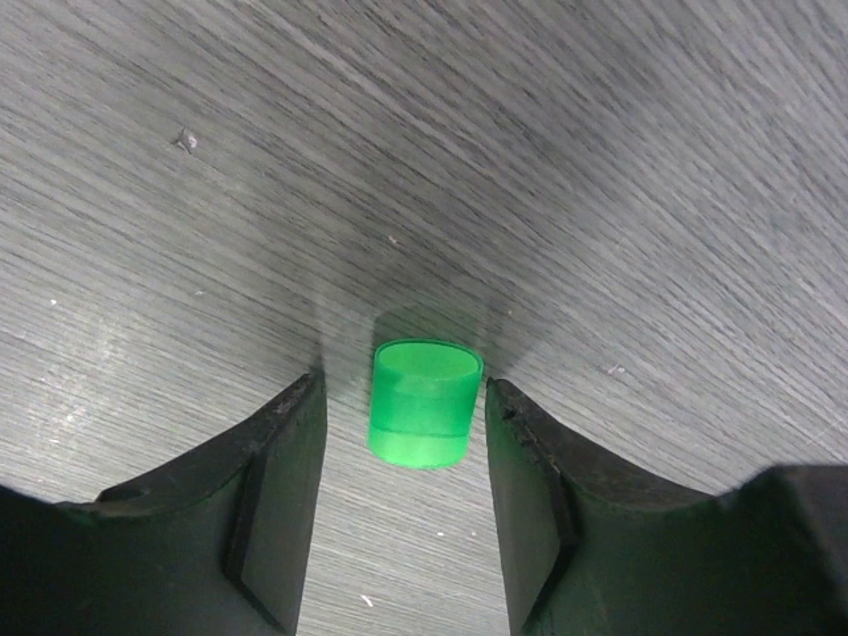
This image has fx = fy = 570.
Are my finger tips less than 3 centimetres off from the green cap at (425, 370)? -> Yes.
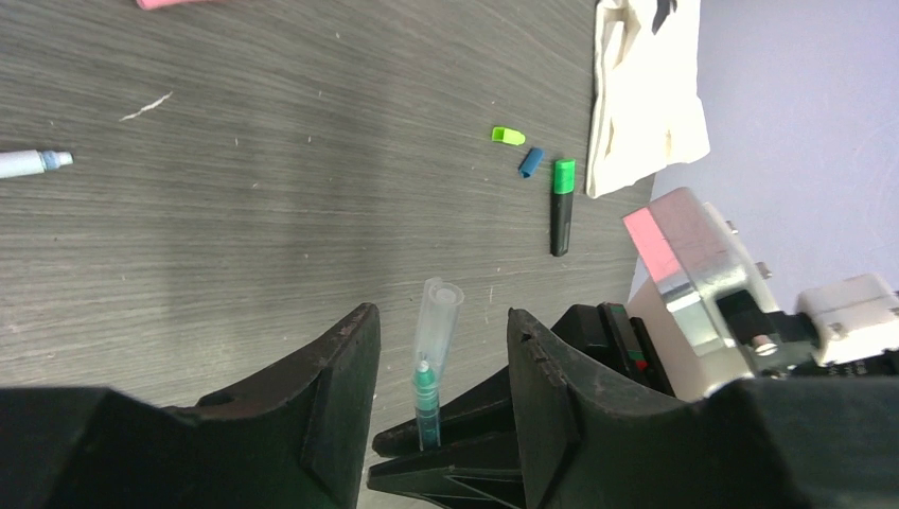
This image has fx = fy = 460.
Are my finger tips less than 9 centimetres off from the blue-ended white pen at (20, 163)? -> No.
